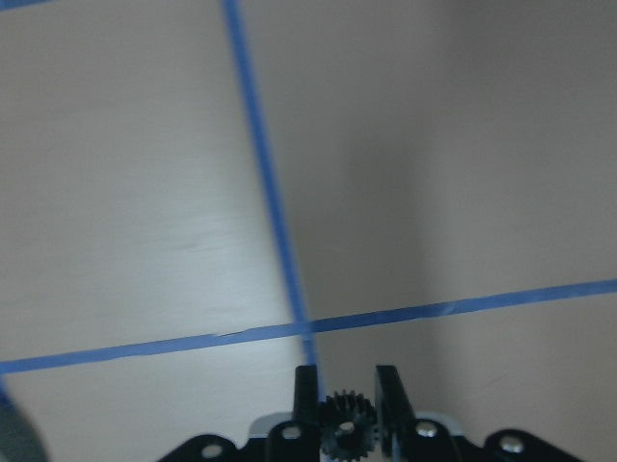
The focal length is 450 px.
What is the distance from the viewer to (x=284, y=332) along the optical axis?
33.3 centimetres

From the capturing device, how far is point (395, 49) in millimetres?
282

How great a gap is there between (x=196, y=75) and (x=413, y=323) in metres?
0.229

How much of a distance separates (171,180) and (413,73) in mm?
176

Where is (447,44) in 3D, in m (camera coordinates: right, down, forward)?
(0.085, -0.117, 0.280)

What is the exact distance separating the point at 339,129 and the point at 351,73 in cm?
3.6

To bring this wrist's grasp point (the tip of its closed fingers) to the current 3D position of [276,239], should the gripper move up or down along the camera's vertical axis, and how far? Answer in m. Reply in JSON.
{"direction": "up", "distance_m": 0.052}

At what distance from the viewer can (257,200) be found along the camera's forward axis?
308 mm

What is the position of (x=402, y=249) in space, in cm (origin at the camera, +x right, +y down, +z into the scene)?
(6.3, 1.4, 31.5)

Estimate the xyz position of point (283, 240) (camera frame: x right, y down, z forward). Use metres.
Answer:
(-0.020, 0.007, 0.315)

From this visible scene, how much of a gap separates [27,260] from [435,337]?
0.304 metres

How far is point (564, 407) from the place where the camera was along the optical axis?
0.344 meters

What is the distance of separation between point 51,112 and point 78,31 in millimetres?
56

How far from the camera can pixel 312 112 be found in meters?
0.293

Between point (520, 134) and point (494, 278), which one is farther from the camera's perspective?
point (494, 278)

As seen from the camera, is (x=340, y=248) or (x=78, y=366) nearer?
(x=340, y=248)

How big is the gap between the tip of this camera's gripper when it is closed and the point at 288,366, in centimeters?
18.8

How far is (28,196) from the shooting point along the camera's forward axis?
312mm

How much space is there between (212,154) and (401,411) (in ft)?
0.735

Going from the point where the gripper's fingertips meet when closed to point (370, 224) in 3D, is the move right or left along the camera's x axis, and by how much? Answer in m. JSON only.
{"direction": "right", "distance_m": 0.029}

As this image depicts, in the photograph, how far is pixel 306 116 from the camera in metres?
0.293

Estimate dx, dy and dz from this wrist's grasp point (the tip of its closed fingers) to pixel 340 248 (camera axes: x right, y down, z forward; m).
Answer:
(0.008, -0.045, 0.155)

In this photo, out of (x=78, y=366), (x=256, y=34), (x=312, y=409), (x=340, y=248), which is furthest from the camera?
(x=78, y=366)

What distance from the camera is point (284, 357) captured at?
13.32 inches

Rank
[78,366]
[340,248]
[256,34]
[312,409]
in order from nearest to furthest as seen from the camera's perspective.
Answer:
[312,409]
[256,34]
[340,248]
[78,366]

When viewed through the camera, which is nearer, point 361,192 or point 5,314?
point 361,192

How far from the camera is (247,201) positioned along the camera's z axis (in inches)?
12.16
